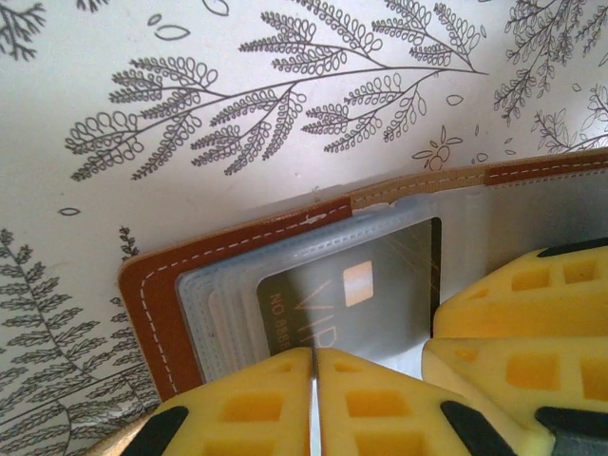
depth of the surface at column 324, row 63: 8.6 cm.
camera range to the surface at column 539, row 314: 9.5 cm.
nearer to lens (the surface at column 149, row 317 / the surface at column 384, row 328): The surface at column 149, row 317.
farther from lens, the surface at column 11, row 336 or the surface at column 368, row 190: The surface at column 368, row 190.
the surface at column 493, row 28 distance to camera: 10.6 cm.
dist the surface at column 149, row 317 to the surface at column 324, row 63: 6.9 cm.
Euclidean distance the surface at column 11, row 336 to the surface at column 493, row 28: 14.2 cm.
